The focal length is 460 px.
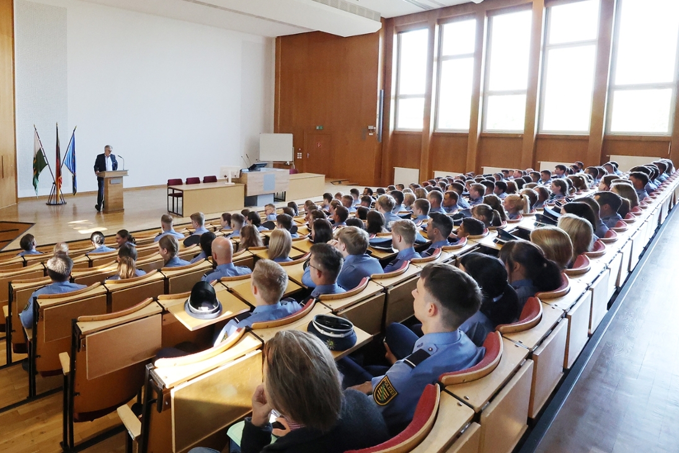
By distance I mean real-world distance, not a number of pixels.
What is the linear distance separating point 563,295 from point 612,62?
10.1 m

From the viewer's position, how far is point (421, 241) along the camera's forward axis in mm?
4219

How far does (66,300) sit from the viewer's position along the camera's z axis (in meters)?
2.92

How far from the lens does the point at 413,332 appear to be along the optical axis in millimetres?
2660

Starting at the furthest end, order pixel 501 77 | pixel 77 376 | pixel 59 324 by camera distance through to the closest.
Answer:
pixel 501 77
pixel 59 324
pixel 77 376

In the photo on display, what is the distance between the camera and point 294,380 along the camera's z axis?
1.26m

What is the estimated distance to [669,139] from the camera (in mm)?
9648

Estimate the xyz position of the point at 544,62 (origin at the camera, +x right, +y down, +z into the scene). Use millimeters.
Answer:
(4986, -3984, 11070)

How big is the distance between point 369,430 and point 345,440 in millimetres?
107

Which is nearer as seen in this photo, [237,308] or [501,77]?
[237,308]

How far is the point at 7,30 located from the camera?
29.7 ft

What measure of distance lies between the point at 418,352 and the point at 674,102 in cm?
1071

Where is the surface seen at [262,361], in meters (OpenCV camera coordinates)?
(-0.33, 0.59, 1.99)

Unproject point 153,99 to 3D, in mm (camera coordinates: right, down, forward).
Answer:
(-4994, -3404, 12234)

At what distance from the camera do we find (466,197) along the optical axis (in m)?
7.84

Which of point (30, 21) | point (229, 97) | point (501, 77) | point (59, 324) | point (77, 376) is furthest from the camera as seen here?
point (229, 97)

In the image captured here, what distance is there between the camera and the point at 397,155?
547 inches

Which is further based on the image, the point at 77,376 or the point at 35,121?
the point at 35,121

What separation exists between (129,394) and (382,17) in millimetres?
12829

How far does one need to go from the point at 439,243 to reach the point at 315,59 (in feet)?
39.6

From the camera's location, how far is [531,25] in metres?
11.0

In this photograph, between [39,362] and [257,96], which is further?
[257,96]

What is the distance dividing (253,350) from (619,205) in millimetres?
3978
